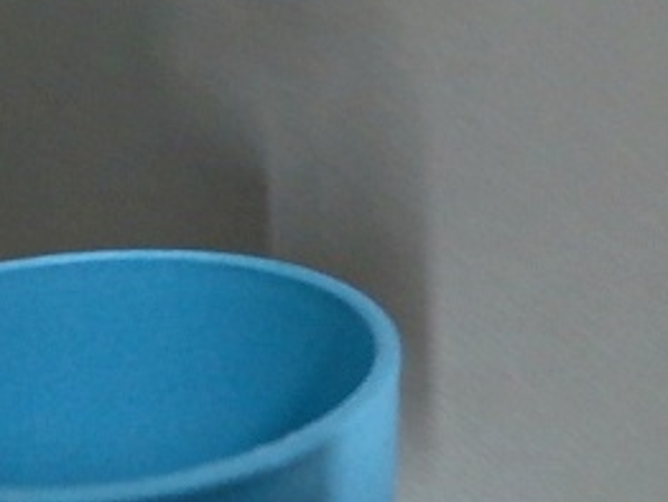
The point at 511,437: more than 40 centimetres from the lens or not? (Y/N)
N
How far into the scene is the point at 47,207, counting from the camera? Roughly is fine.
I'd say 18 centimetres.
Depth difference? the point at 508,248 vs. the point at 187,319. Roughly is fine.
About 4 centimetres further away.
